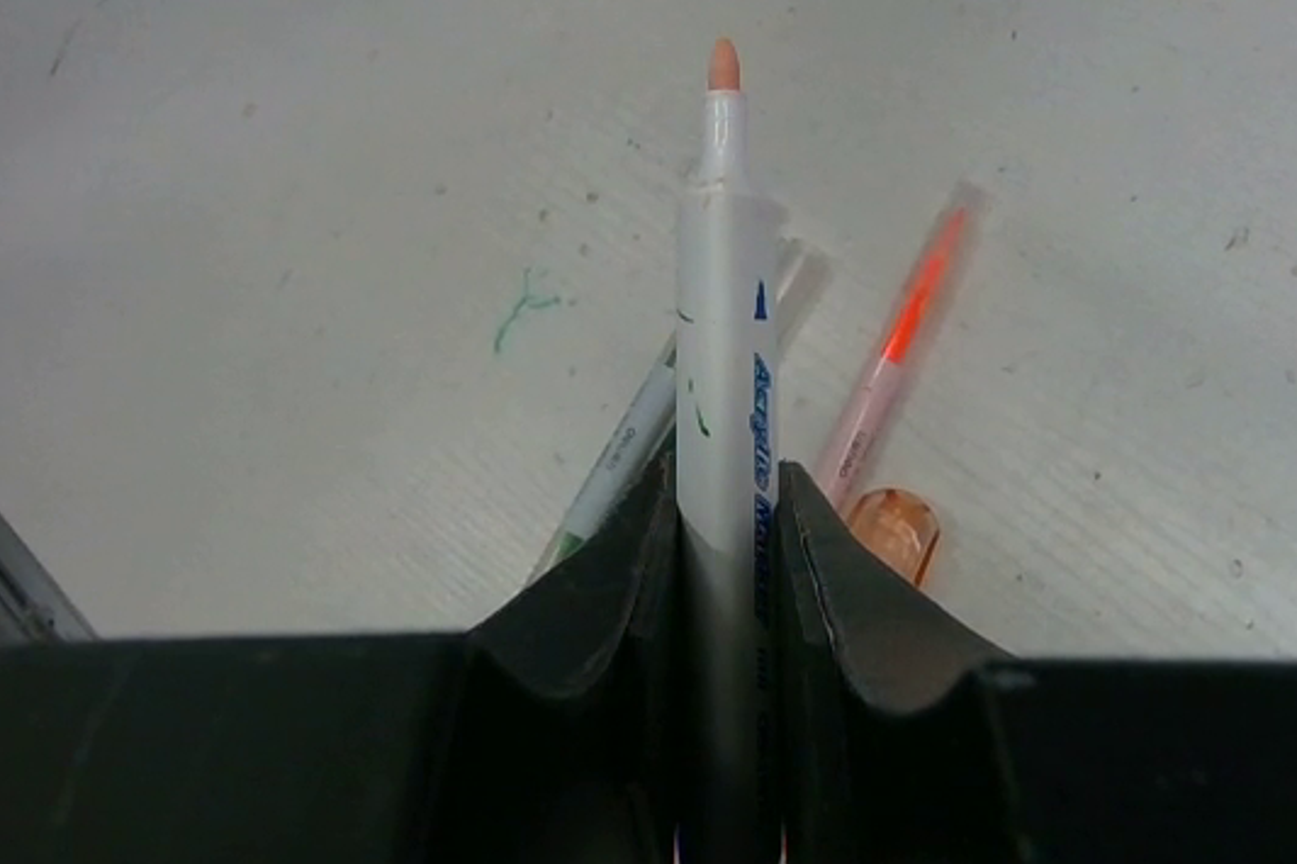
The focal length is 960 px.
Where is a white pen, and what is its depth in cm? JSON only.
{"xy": [728, 222], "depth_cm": 11.8}
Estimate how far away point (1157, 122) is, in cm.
24.3
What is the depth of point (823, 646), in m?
0.078
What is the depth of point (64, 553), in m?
0.285
